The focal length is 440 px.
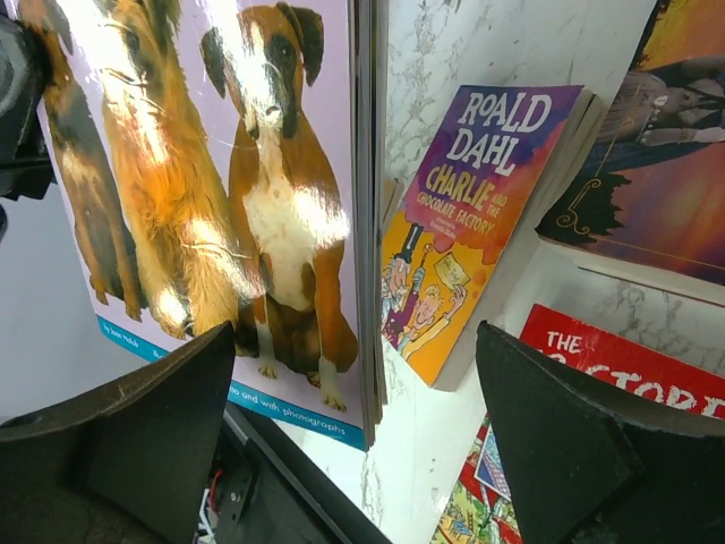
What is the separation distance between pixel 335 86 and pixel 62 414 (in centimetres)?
8.1

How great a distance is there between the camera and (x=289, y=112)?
101mm

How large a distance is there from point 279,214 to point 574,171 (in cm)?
19.9

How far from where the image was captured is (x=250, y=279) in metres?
0.13

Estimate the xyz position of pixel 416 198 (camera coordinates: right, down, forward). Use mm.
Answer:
(44, -58, 351)

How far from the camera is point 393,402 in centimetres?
33.2

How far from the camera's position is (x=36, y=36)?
0.15m

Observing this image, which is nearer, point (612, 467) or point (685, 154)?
point (612, 467)

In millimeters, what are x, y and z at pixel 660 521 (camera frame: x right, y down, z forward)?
(43, 36, 63)

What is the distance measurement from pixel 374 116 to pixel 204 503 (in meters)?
0.55

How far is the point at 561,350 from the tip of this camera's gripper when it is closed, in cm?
12.9

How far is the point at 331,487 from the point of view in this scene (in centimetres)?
36.8

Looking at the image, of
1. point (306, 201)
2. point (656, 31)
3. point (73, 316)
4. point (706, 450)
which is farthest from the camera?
point (73, 316)

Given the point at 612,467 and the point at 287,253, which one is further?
the point at 287,253

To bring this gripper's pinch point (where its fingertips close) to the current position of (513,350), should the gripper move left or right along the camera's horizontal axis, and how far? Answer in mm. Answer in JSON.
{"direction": "right", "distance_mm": 42}

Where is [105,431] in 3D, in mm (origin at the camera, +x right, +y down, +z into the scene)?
(-43, 26, 73)

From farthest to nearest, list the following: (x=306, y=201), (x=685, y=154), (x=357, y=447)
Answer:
(x=685, y=154) → (x=357, y=447) → (x=306, y=201)

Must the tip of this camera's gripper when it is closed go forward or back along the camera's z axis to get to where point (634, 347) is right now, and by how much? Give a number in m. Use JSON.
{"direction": "forward", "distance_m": 0.046}

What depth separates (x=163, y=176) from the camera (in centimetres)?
13.6

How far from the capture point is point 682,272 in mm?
167

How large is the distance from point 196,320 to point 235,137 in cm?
7.1

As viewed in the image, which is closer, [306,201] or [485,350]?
[306,201]

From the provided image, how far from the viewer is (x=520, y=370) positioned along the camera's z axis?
0.359 feet

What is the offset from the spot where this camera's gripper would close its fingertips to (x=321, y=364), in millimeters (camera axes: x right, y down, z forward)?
(-9, 5, -23)

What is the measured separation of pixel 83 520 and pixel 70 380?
2.557 ft

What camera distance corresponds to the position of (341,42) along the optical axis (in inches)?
3.44
